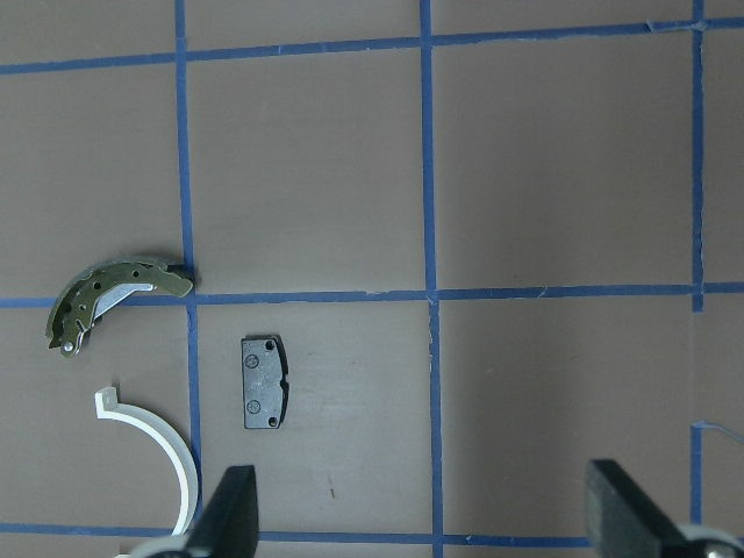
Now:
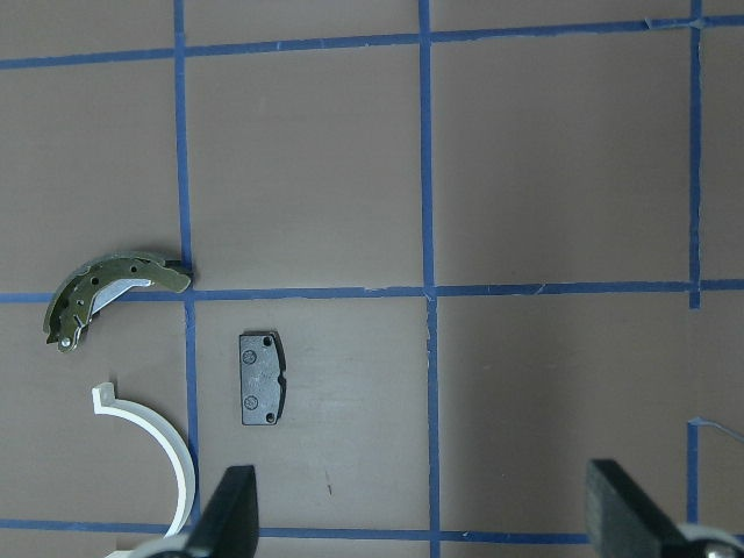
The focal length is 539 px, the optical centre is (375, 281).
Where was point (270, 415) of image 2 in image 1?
[272, 419]
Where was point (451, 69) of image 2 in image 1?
[452, 72]
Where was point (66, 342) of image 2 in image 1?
[69, 347]
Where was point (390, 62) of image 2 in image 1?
[391, 65]
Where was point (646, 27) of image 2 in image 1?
[648, 29]
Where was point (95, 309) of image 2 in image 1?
[98, 314]
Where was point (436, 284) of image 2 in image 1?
[438, 287]
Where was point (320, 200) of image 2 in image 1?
[321, 204]
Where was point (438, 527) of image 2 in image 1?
[441, 530]
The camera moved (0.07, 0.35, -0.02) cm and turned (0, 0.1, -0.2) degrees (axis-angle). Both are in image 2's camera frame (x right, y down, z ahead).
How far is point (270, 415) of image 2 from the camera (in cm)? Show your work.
In image 1: (272, 419)
Lens distortion: small
Without the rotation = (272, 419) rotated by (0, -0.1, 0.2) degrees = (271, 419)
Parallax in y = 419 - 415 = 4 px, too small to triangulate
Depth ≈ 52.6 cm
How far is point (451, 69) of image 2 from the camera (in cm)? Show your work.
In image 1: (452, 72)
Lens distortion: small
Without the rotation = (452, 72) rotated by (0, -0.1, 0.2) degrees = (452, 72)
Parallax in y = 72 - 69 = 3 px, too small to triangulate
Depth ≈ 50.5 cm
